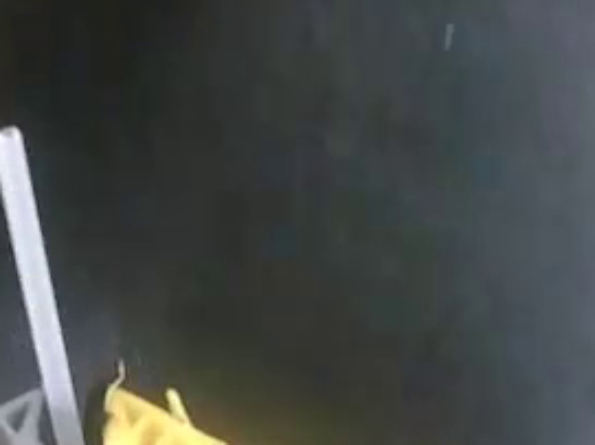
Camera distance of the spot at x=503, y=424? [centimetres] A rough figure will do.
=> 15
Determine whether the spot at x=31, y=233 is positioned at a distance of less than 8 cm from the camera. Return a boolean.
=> False
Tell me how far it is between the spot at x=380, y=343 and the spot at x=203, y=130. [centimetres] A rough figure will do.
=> 4
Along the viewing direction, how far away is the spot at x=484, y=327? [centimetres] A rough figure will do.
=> 15
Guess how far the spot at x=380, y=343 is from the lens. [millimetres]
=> 149
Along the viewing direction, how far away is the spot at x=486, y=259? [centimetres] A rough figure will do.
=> 15
